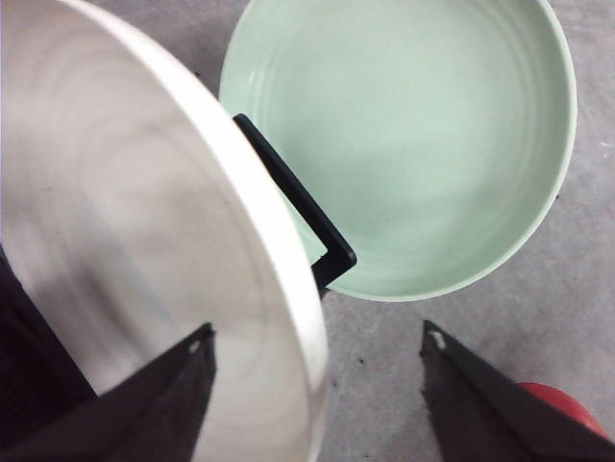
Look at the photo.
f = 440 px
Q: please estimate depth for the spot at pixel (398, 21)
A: 24.8 centimetres
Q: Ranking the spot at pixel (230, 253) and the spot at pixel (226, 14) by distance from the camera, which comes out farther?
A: The spot at pixel (226, 14)
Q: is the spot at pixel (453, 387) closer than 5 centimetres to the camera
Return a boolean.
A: False
